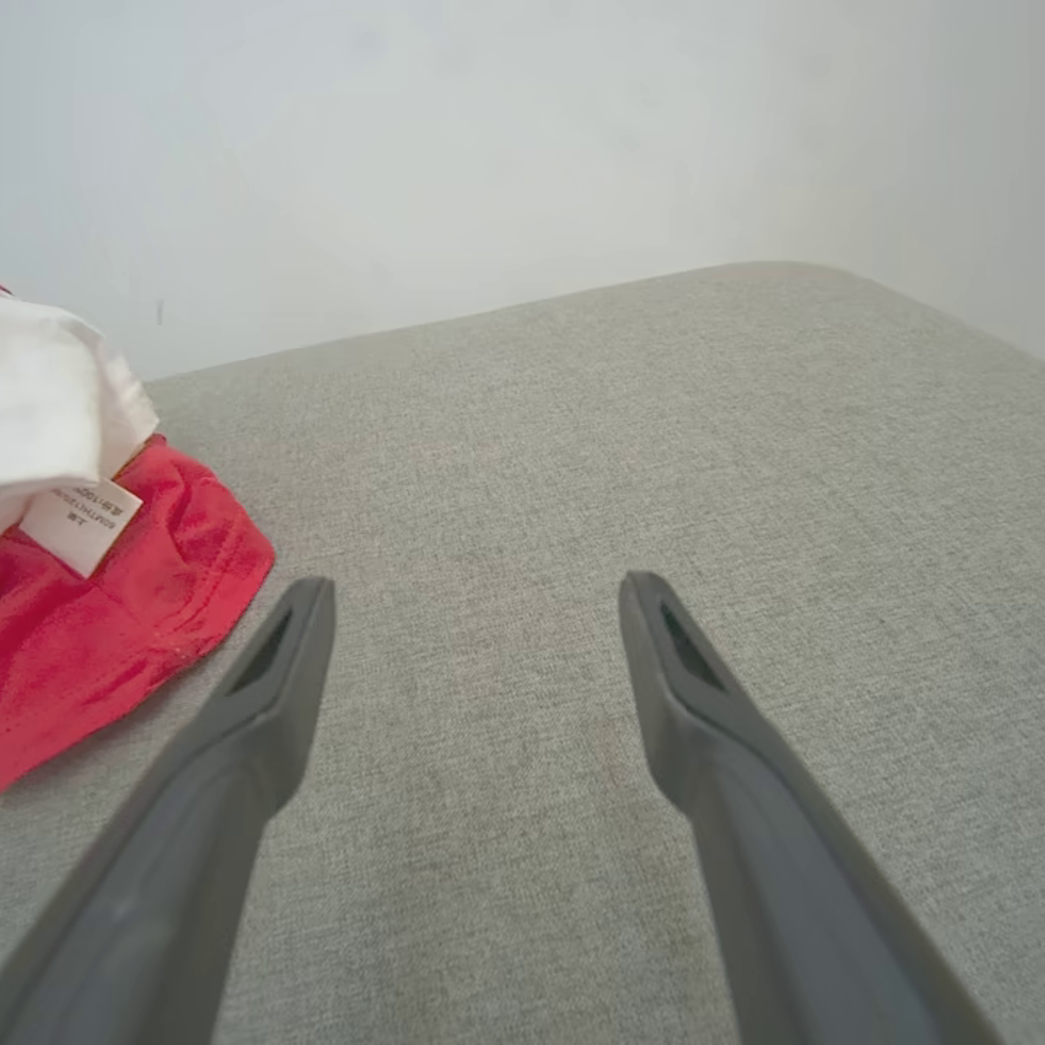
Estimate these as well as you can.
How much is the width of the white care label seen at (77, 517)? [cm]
Maybe 2.3cm.
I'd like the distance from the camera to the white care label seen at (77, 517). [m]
The white care label seen at (77, 517) sits about 0.208m away.
